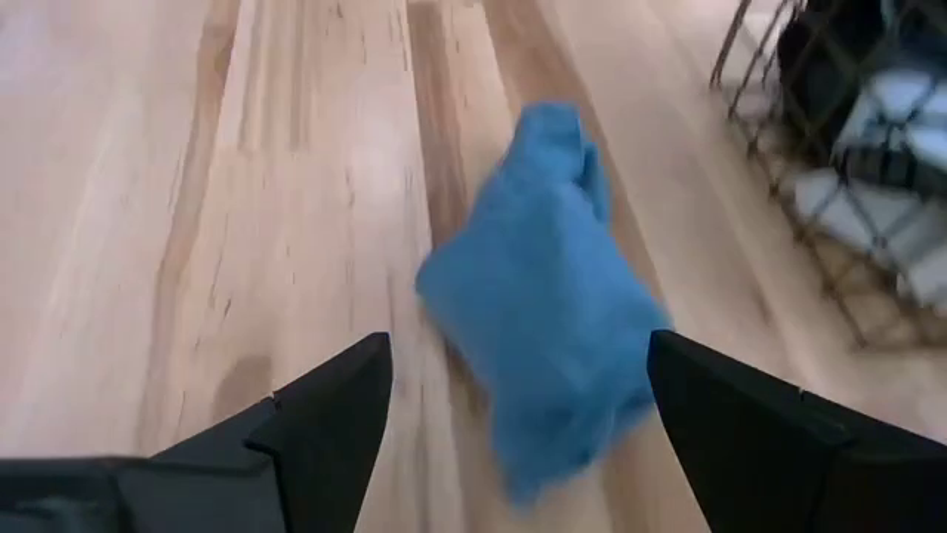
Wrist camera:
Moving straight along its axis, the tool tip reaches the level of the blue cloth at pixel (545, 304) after 2.6 cm.
